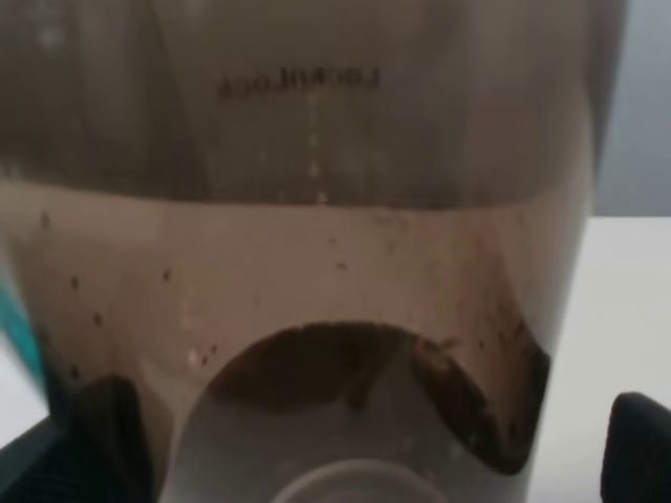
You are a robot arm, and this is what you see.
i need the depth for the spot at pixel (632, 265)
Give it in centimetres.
25.7cm
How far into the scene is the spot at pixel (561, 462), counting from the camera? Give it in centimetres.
19.7cm
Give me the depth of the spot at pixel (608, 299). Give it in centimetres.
24.5cm
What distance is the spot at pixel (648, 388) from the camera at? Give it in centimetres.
21.4cm
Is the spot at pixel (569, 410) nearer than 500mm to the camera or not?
yes
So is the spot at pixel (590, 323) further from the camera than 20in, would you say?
no
